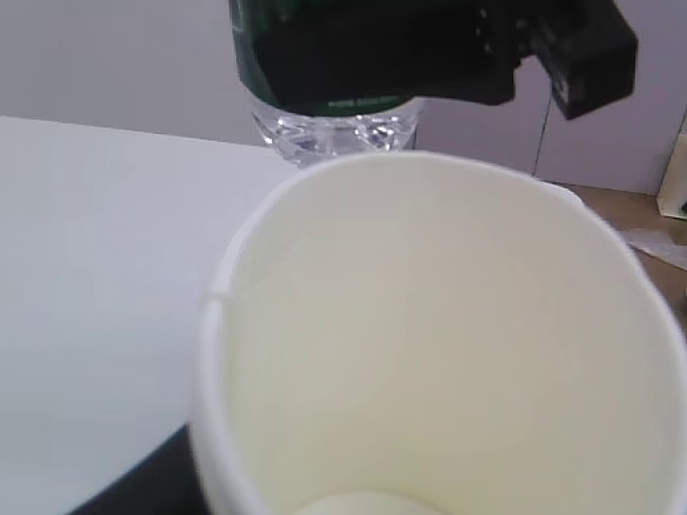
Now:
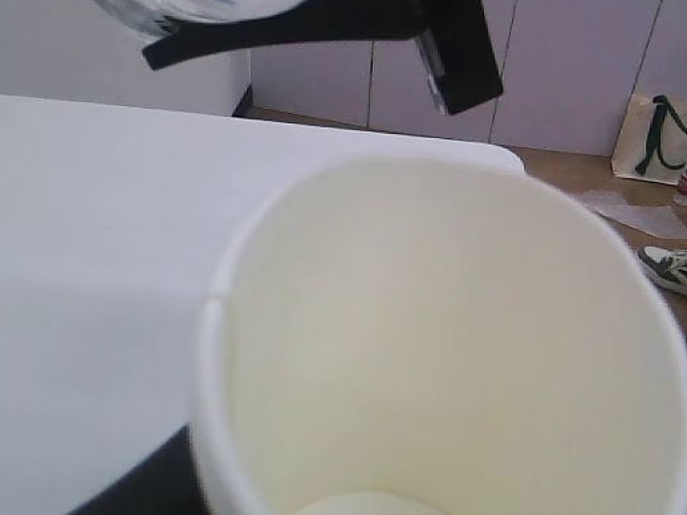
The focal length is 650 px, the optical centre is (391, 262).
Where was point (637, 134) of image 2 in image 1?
[683, 174]
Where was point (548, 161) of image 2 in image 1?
[590, 196]
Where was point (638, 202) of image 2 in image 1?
[684, 242]
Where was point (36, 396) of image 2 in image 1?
[145, 410]
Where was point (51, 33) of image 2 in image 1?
[127, 70]
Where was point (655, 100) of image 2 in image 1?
out of view
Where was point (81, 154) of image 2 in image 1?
[172, 186]
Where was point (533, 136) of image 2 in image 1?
[577, 173]
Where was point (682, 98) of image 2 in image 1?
out of view
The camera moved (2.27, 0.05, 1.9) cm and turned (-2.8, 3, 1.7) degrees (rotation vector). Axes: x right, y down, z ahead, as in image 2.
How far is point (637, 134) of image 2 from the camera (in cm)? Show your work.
Same point in image 1: (683, 174)
Lens distortion: small
Corrected for the turn = (683, 174) rotated by (2.8, -3, -1.7) degrees = (642, 136)
Shift in x = 642 - 637 = 5 px, too small to triangulate
Depth ~ 202.1 cm
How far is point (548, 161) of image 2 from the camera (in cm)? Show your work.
Same point in image 1: (590, 196)
Lens distortion: small
Corrected for the turn = (590, 196) rotated by (2.8, -3, -1.7) degrees = (552, 160)
Shift in x = 552 - 548 = 4 px, too small to triangulate
Depth ~ 211.0 cm
